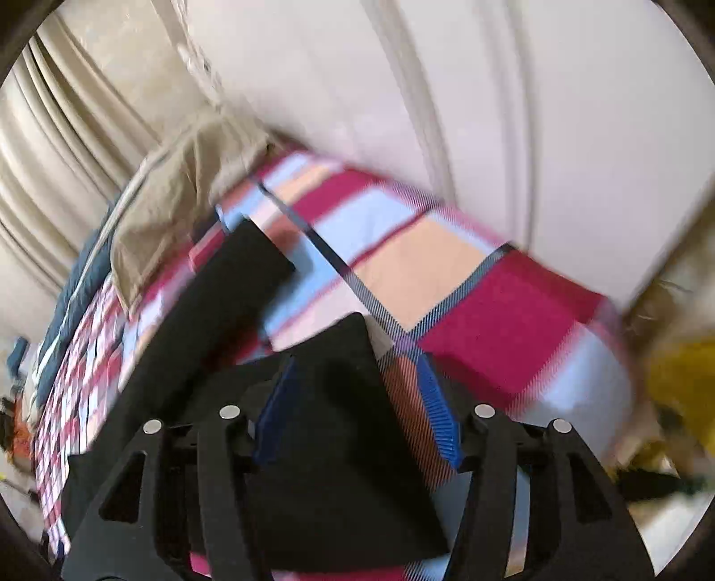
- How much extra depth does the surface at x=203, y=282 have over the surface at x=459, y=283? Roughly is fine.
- About 4 cm.
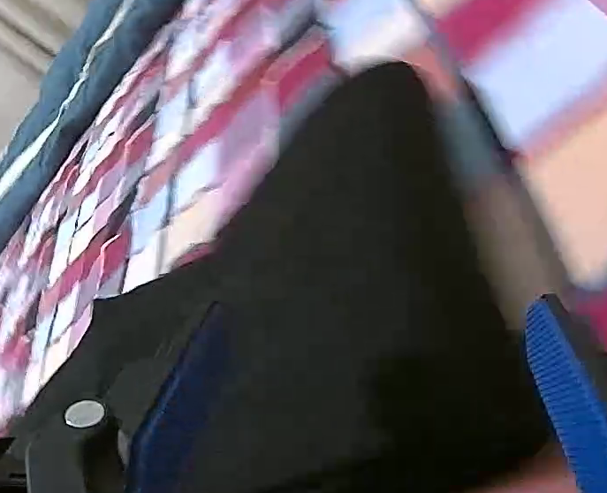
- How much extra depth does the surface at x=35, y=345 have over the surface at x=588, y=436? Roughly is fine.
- About 57 cm.
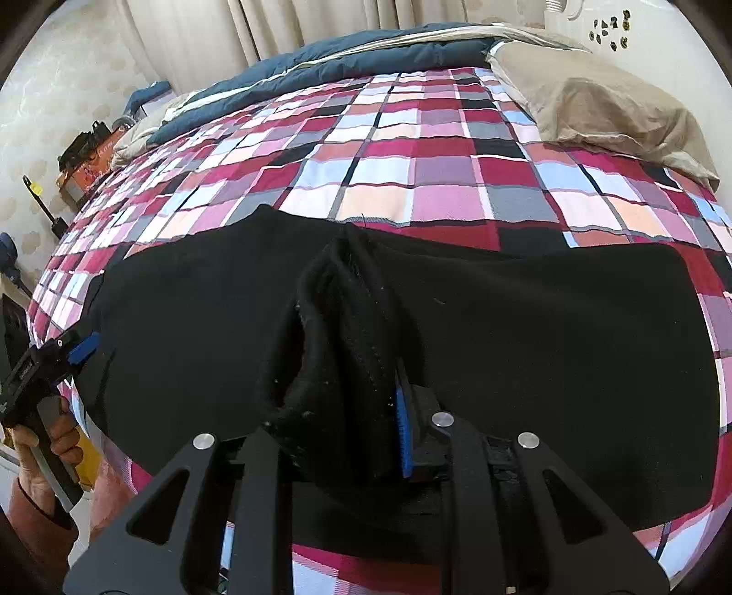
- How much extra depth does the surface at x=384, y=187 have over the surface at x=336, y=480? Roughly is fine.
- About 19 cm.
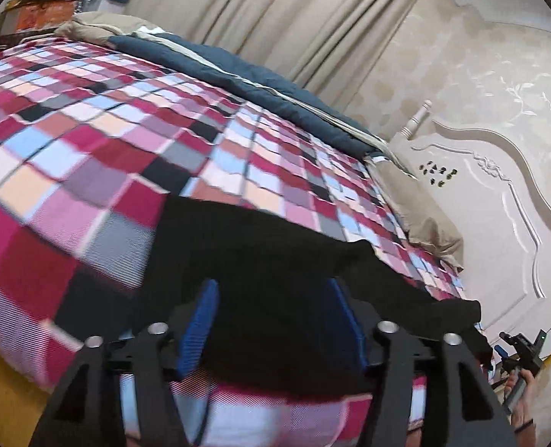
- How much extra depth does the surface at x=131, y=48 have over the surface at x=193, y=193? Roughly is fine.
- About 28 cm.
